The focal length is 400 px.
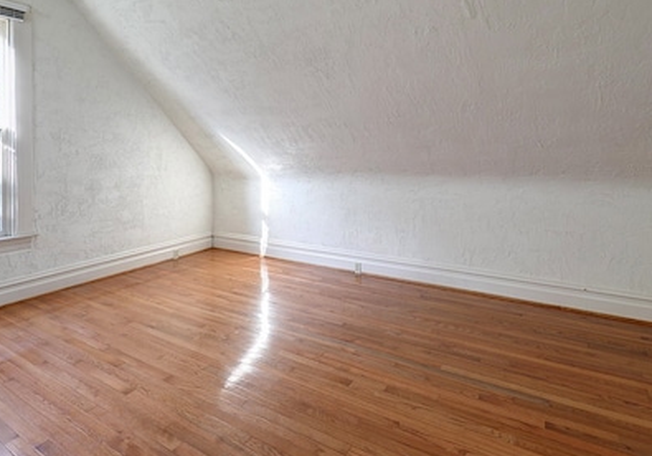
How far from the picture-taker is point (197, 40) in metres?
2.98

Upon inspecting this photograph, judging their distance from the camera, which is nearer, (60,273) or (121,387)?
(121,387)

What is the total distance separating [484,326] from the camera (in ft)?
9.19

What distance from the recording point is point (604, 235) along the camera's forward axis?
2.86m

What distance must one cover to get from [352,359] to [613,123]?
217 cm

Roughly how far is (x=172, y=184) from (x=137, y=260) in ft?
2.89

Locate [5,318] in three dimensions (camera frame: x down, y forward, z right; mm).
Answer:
(613, 3018, -2303)

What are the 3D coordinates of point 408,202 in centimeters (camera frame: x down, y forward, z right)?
(-27, 363, 77)

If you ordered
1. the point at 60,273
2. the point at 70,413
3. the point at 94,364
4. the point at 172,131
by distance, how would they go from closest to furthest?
the point at 70,413, the point at 94,364, the point at 60,273, the point at 172,131

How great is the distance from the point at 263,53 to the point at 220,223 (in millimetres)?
2638

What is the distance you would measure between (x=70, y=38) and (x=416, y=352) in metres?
3.72

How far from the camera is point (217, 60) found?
10.1ft

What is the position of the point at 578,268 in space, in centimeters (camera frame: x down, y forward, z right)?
(28, 300, 191)

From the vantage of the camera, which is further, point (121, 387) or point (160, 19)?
point (160, 19)

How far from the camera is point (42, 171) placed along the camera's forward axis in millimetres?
3303

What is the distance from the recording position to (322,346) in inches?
100

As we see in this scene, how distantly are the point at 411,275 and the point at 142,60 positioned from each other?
3.17 m

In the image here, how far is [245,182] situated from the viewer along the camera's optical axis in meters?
4.70

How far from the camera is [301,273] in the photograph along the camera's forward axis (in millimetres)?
4024

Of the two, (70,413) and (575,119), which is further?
(575,119)

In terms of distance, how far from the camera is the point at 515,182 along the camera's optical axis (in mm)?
3107

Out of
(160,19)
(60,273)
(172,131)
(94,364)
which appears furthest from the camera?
(172,131)

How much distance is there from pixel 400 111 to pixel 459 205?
1048mm
